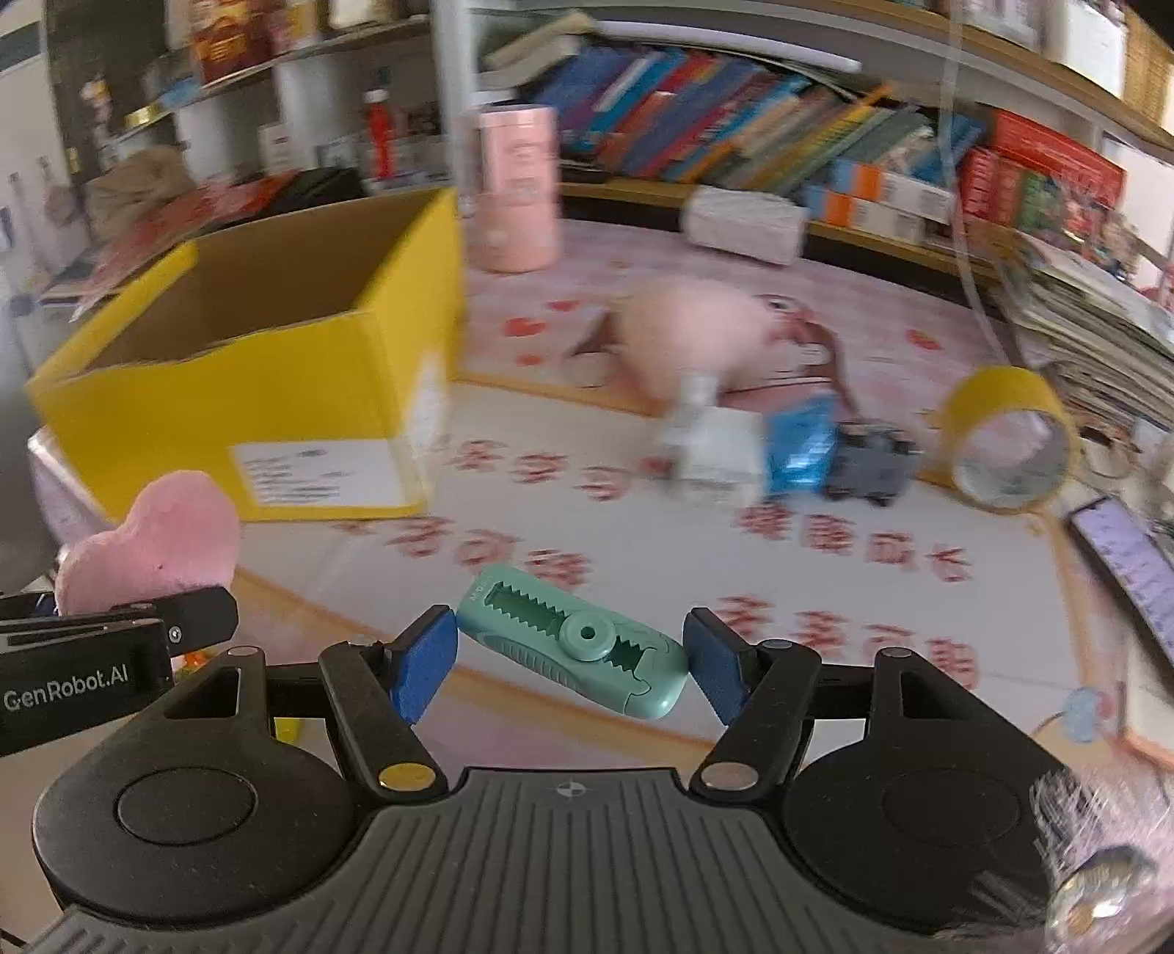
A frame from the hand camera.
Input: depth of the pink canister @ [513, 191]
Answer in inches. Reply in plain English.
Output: Looking through the camera, the pink canister @ [513, 191] is about 17.1 inches away.
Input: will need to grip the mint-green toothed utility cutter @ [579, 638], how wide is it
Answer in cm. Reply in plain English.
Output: Edge to edge, the mint-green toothed utility cutter @ [579, 638] spans 2.2 centimetres.
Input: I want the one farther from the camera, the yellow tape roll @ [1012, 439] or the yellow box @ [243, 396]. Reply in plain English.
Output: Of the yellow tape roll @ [1012, 439] and the yellow box @ [243, 396], the one sitting further away is the yellow tape roll.
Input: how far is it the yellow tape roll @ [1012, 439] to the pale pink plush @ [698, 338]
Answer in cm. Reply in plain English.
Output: In the real scene, the yellow tape roll @ [1012, 439] and the pale pink plush @ [698, 338] are separated by 26.1 centimetres, point to point.
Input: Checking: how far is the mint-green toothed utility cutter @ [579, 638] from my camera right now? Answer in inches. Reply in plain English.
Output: The mint-green toothed utility cutter @ [579, 638] has a depth from the camera of 5.1 inches.
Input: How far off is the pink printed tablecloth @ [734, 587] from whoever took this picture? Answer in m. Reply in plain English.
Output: Relative to the camera, the pink printed tablecloth @ [734, 587] sits at a depth of 0.237 metres.
